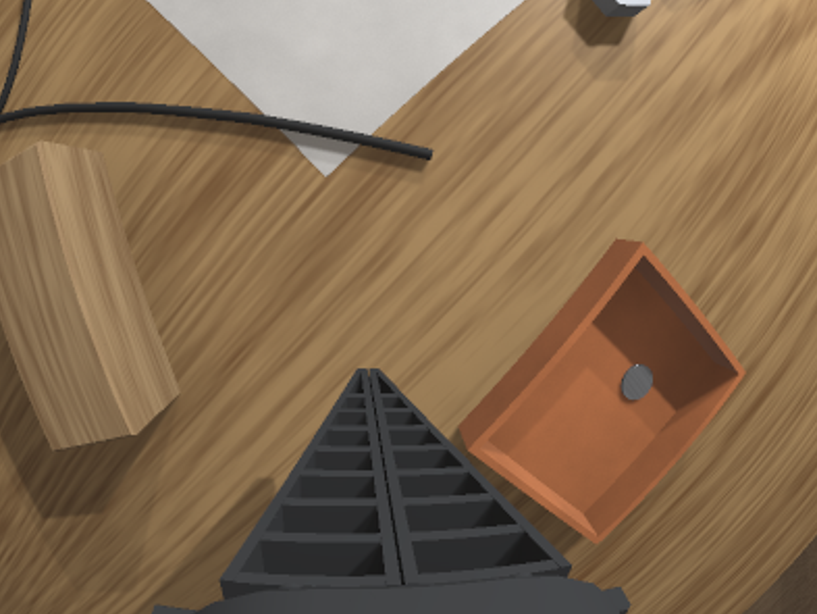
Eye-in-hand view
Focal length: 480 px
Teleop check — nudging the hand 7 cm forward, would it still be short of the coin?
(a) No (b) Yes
(a)
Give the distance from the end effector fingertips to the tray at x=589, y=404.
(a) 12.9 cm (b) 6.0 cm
(a)
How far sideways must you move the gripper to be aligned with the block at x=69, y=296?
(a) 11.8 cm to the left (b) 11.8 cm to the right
(a)
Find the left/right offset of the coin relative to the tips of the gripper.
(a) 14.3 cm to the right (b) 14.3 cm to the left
(a)
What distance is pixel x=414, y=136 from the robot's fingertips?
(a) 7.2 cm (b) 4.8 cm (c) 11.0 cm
(c)
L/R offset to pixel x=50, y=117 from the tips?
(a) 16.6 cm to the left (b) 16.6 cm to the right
(a)
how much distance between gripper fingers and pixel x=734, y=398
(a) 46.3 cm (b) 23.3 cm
(b)
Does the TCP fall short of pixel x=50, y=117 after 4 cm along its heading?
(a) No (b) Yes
(b)
